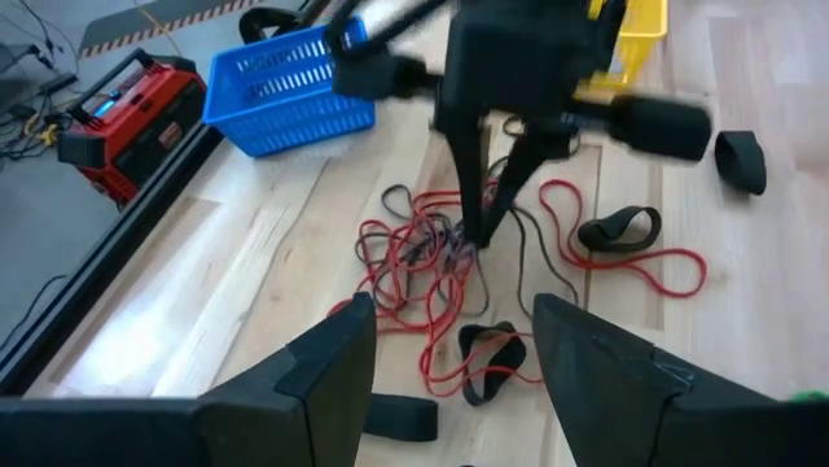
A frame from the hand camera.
Query: Straight-line from the fingertips, is the yellow basket at column 631, row 49 at most 68 centimeters away? (yes/no)
Result: Yes.
Query: Toward which side of the image, left or right, must the blue basket at column 275, row 109 move to be horizontally centred?
Result: Right.
Query: Which vertical direction in the frame moves the gripper toward the blue basket at column 275, row 109?
Result: Up.
